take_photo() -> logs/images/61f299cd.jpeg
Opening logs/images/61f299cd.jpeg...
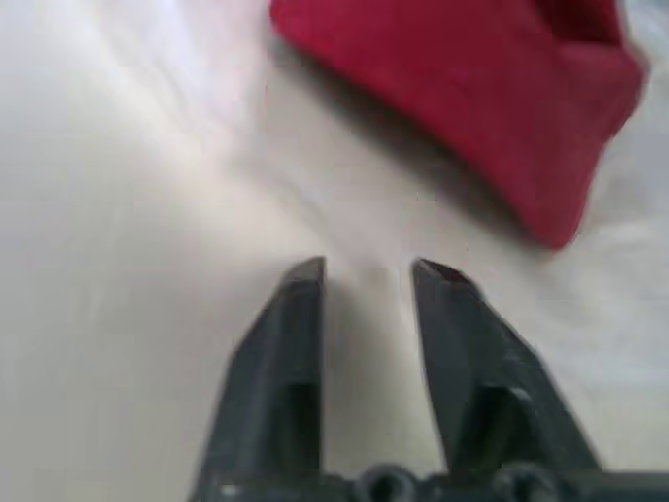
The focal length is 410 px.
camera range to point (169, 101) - 13 cm
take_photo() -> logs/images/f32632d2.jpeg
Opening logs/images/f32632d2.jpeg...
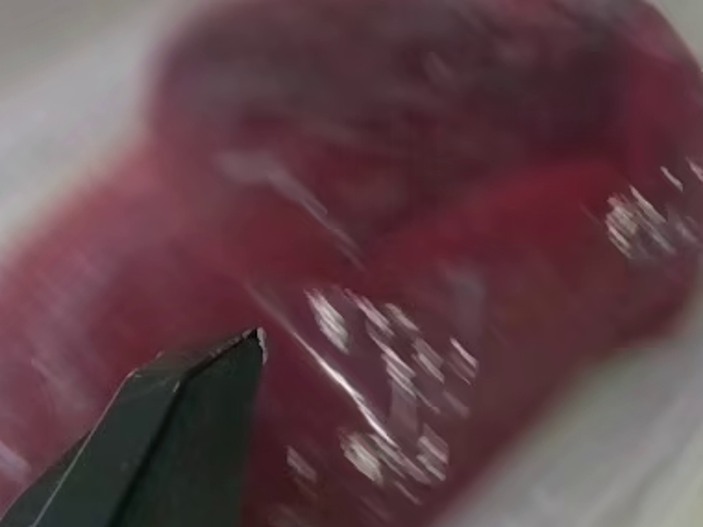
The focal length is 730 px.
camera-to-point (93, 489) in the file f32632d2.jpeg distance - 7 cm
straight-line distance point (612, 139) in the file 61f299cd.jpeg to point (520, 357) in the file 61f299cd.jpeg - 18 cm
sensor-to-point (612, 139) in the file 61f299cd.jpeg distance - 19 cm
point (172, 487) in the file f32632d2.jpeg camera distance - 7 cm
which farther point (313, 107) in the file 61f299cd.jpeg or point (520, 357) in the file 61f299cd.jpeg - point (313, 107) in the file 61f299cd.jpeg
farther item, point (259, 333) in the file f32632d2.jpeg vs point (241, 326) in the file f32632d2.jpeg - point (241, 326) in the file f32632d2.jpeg
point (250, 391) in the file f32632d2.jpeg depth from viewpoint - 10 cm
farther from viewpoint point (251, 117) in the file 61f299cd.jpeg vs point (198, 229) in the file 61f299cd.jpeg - point (251, 117) in the file 61f299cd.jpeg
